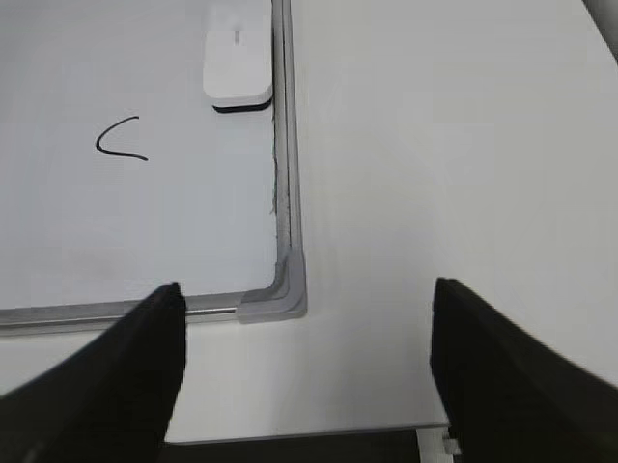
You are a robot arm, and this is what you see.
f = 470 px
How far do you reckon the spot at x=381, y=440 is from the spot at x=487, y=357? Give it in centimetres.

Around 24.0 centimetres, point to point.

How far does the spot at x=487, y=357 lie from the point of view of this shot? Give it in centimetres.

It's 8.8 centimetres away.

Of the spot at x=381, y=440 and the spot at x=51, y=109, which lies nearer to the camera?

The spot at x=381, y=440 is nearer the lens.

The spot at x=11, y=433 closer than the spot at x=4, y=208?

Yes.

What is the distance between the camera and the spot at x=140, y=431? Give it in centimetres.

Approximately 9.2 centimetres.

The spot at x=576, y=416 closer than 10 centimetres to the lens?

Yes.

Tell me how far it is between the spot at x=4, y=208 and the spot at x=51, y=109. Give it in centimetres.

~11.1 centimetres

